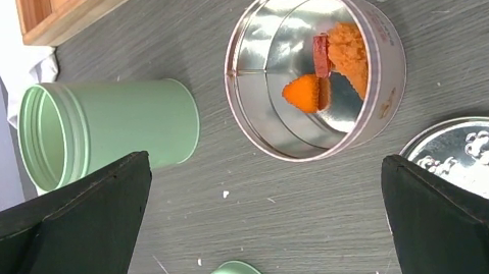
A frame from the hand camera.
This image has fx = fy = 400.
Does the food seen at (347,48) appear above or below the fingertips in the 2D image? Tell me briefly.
In the 2D image, the food seen at (347,48) is above the fingertips.

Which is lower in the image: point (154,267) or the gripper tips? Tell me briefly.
In the image, point (154,267) appears lower than the gripper tips.

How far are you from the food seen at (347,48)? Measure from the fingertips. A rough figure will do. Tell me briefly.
The gap is 0.17m.

